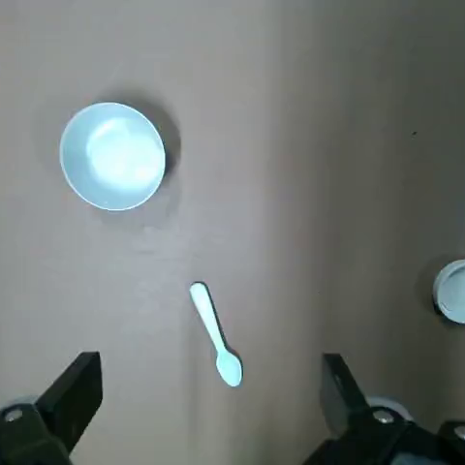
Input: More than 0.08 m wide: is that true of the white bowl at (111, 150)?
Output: Yes.
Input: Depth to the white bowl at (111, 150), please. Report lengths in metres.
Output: ~0.46 m.
